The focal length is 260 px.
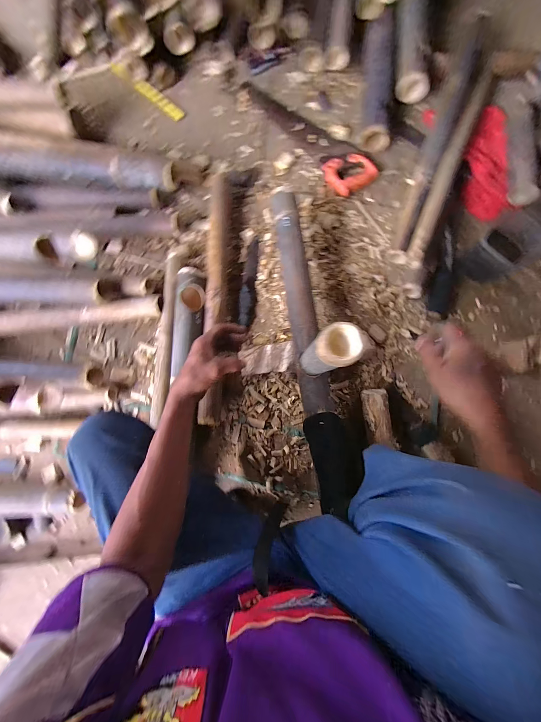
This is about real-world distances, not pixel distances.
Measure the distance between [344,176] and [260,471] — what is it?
820 mm

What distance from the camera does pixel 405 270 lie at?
670 millimetres

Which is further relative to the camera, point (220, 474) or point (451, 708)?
point (220, 474)

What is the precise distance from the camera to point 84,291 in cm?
61.2

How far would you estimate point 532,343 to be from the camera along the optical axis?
622 millimetres

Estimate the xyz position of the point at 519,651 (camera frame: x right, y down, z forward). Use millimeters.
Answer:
(161, 188, 165)

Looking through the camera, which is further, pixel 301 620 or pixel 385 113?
pixel 385 113

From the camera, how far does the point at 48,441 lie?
0.656 m

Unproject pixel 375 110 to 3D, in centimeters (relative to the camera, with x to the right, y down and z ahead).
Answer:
(28.7, -68.5, 70.1)

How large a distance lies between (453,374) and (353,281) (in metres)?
0.423

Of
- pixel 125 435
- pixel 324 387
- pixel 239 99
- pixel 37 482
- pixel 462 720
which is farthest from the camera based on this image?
pixel 239 99

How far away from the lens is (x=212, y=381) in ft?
1.372

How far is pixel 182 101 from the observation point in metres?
0.778

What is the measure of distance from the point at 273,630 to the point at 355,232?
2.623ft

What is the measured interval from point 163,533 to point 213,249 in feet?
1.954

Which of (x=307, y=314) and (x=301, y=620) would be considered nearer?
(x=301, y=620)

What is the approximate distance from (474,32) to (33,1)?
1.184 m

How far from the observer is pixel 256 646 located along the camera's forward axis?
0.633 feet

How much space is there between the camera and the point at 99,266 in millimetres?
723

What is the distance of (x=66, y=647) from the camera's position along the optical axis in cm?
19.2

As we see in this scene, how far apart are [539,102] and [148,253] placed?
3.782ft

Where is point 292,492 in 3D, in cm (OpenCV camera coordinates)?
(5.4, 32.4, 63.4)

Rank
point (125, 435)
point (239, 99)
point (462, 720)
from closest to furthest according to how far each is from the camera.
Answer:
point (462, 720), point (125, 435), point (239, 99)
